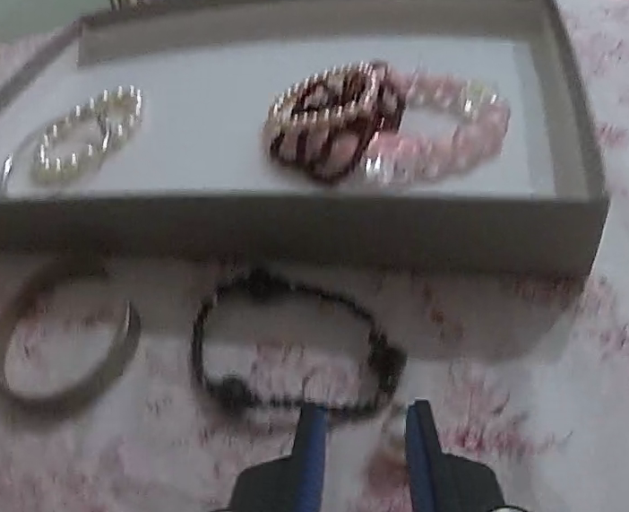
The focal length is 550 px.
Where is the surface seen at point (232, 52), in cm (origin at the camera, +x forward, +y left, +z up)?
(32.9, 5.3, 12.8)

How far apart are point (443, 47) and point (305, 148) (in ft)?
0.401

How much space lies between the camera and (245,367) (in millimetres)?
169

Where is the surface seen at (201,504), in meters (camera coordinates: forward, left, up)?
(0.140, 0.033, -0.068)

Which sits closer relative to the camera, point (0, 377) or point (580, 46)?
point (0, 377)

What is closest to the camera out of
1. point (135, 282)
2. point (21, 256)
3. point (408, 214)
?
point (408, 214)

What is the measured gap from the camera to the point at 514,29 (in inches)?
11.32

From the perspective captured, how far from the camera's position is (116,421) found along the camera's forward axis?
0.163 metres

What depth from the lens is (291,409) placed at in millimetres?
153

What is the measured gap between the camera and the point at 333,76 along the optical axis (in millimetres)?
257

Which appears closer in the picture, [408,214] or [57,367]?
[408,214]

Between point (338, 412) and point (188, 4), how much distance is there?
0.306 m

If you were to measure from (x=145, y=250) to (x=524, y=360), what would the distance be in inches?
5.58

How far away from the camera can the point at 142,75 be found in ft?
1.099

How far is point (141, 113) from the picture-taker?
0.286 metres

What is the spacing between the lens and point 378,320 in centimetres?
17.2
